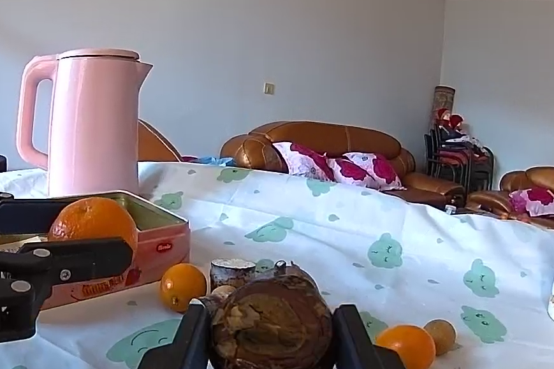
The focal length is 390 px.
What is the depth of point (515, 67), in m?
3.542
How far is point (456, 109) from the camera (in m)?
4.236
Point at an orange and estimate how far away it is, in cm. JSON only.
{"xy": [92, 227], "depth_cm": 16.8}
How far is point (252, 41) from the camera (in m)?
2.898
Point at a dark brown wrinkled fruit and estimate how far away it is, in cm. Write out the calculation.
Pixel: (271, 336)
Opposite edges: (211, 332), (333, 332)
Size in pixels = 333 - 211 = 122 px
Physical size ≈ 3.4 cm
Depth = focal length · physical size / size in pixels = 390 · 3.4 / 122 = 10.9 cm
